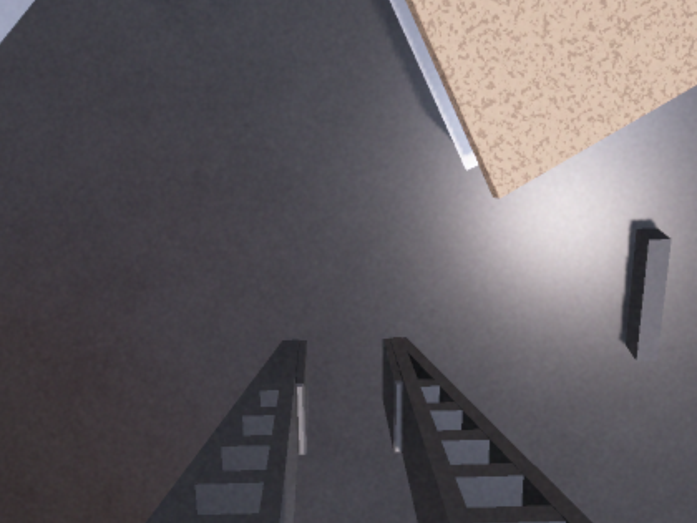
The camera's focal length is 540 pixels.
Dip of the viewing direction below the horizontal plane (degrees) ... 66
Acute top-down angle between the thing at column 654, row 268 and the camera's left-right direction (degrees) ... 85
